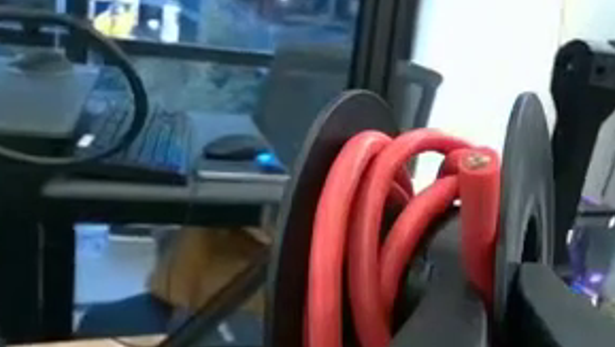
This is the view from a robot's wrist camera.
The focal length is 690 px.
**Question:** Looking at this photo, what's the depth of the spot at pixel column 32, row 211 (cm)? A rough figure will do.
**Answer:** 100cm

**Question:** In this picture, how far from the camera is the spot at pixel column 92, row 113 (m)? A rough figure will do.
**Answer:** 1.15m

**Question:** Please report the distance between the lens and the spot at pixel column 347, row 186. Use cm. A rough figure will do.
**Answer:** 11cm

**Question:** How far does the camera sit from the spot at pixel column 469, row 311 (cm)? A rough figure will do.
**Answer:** 8cm

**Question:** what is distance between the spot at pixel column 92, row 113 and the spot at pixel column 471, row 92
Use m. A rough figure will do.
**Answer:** 2.32m

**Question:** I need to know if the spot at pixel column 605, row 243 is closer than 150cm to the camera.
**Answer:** no

